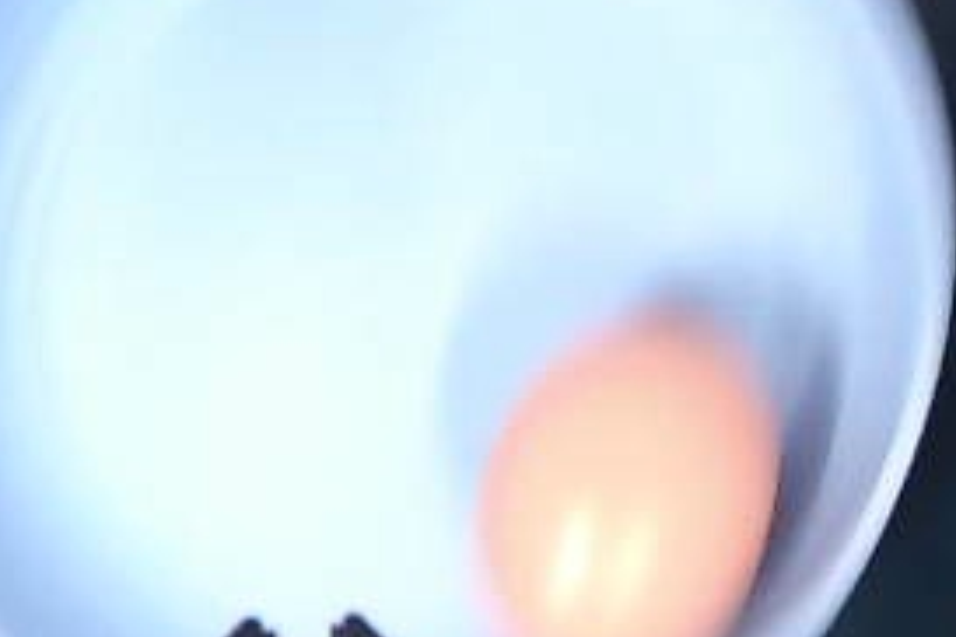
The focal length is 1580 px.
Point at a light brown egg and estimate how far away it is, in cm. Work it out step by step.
Position in the image: (635, 463)
Edges: (489, 477), (761, 545)
Span in pixels = sqrt((761 - 489)^2 + (545 - 477)^2) = 280 px
Actual span: about 4.1 cm
Distance from the camera = focal length * actual span / span in pixels = 1580 * 4.1 / 280 = 23.1 cm
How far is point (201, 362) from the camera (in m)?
0.304
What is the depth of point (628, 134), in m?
0.272
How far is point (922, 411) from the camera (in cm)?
22.6
